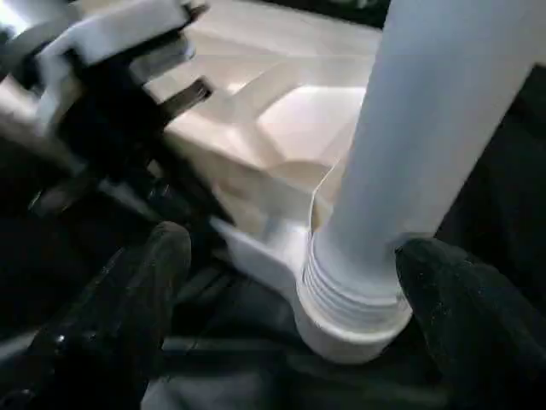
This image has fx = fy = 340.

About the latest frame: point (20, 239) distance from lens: 21 cm.
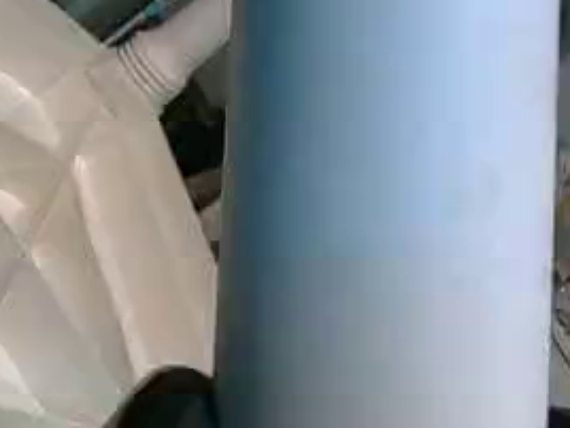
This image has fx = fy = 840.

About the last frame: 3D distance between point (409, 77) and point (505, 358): 3 cm.
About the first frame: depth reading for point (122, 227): 22 cm.
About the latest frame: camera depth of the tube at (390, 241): 8 cm.
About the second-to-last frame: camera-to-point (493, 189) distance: 26 cm.
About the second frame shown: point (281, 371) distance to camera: 8 cm.
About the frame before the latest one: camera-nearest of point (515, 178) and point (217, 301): Point (217, 301).
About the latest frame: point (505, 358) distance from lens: 8 cm.
